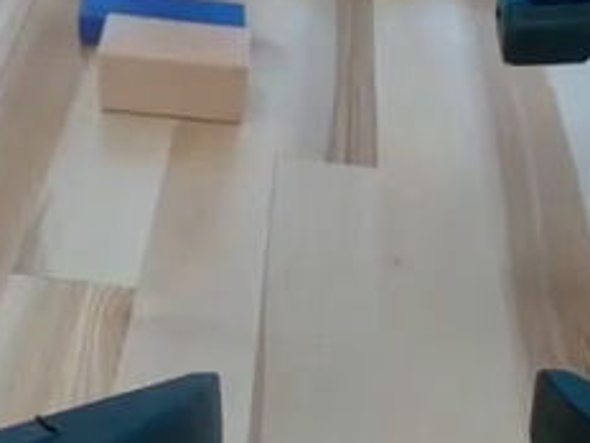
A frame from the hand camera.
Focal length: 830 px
- dist the tan block located at <171, 64> to the surface at <69, 283>: 106 millimeters
- range offset the surface at <24, 95> behind the surface at <69, 283>: 68 millimeters
- the tan block located at <171, 64> camera distance: 342 millimeters
- depth to the surface at <476, 118>: 385 millimeters
- sensor-to-surface at <268, 278> distance: 300 millimeters
- the surface at <253, 118> z distance from camera: 363 millimeters
- sensor-to-surface at <179, 291> distance: 290 millimeters
- depth reading for the surface at <115, 207>: 314 millimeters
